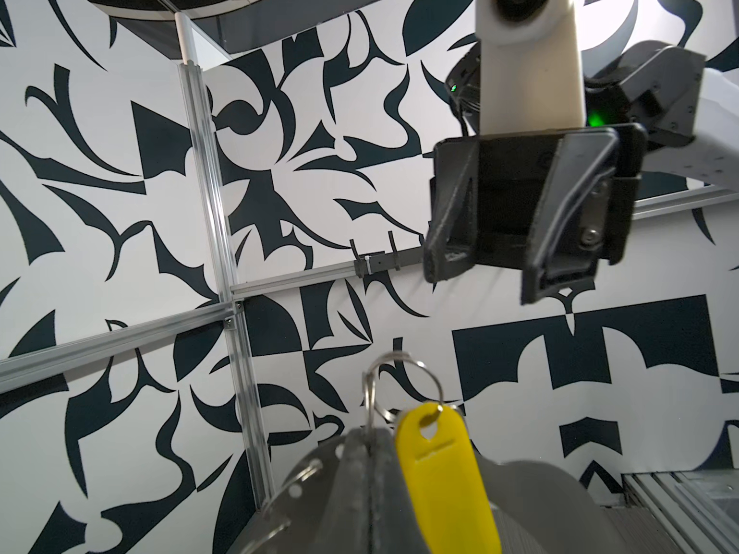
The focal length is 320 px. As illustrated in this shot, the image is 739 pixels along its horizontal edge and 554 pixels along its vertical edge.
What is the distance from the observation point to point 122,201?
0.526 m

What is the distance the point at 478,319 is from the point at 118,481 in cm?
63.3

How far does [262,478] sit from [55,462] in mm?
421

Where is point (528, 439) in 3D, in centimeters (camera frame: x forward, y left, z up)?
(63.2, -30.6, -29.0)

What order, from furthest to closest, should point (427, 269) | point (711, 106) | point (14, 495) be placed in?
point (14, 495)
point (711, 106)
point (427, 269)

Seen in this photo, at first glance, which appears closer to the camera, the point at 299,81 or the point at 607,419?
the point at 607,419

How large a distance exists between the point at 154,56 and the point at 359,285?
605mm

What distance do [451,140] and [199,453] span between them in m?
0.687

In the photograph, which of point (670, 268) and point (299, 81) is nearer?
point (670, 268)

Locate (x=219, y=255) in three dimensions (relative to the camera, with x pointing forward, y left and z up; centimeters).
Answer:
(72.1, 34.0, 4.8)

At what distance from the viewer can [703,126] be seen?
244 millimetres

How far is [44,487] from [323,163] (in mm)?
621

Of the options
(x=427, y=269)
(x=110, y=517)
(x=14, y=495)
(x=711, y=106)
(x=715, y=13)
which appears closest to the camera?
(x=427, y=269)

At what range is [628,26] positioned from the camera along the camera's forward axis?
0.546m

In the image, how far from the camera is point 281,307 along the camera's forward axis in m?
0.724

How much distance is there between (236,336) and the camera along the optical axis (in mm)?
728

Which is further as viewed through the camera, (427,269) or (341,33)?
(341,33)

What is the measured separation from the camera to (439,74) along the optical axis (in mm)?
617

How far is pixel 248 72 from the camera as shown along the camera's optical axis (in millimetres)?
702

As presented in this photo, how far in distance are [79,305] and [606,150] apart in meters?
0.604

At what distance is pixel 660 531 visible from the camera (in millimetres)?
488

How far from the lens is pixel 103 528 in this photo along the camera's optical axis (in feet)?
1.462

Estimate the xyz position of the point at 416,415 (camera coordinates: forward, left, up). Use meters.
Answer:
(0.096, -0.014, -0.038)
